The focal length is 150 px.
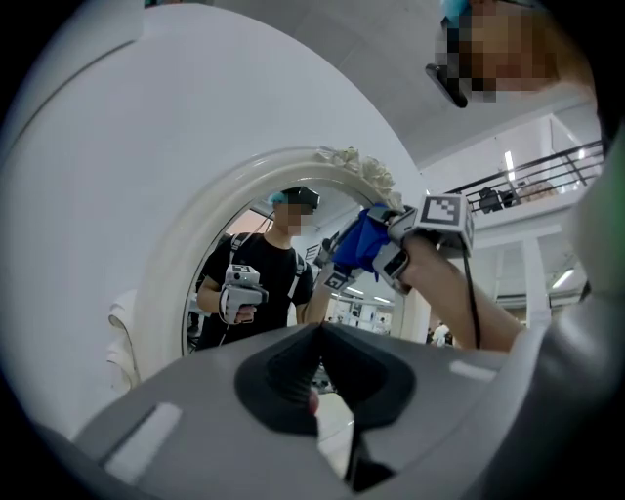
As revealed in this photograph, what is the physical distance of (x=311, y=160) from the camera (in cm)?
22.5

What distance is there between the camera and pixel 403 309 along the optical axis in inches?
13.66

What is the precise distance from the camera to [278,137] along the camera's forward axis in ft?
0.677

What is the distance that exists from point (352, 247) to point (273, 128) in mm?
273

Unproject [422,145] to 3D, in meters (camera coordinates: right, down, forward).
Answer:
(2.559, -2.574, 2.644)

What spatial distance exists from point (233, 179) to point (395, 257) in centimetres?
24.6

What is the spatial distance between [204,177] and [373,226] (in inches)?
11.26

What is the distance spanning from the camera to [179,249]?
0.405 feet

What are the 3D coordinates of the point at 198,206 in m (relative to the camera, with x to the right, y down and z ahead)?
(-0.132, -0.051, 0.137)

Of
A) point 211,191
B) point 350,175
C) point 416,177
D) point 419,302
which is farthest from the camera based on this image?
point 416,177

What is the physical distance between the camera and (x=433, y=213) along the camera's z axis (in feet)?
0.532

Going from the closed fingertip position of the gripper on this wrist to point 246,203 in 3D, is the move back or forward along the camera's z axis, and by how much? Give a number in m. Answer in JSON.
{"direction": "forward", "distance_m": 0.079}

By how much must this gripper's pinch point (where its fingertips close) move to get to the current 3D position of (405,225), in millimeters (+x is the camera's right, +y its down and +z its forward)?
(118, -91, 79)

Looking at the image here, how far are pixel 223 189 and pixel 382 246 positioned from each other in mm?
253

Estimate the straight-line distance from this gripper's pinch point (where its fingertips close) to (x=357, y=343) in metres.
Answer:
0.039

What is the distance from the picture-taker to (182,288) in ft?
0.428

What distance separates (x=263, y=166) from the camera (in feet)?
0.593

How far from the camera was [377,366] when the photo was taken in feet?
0.182

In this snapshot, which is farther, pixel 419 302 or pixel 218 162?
pixel 419 302

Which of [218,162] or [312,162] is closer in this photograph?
[218,162]

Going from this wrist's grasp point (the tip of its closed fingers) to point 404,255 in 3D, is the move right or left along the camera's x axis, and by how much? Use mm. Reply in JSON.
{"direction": "right", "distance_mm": 122}

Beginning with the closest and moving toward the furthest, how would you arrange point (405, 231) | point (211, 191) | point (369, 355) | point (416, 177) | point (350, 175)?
point (369, 355) → point (211, 191) → point (405, 231) → point (350, 175) → point (416, 177)

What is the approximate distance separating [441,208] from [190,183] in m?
0.316

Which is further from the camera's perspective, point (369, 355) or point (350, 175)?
point (350, 175)

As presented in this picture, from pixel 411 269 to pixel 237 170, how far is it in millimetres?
273

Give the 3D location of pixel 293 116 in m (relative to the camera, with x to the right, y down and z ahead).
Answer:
(-0.046, -0.274, 0.237)

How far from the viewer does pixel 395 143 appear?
1.935ft
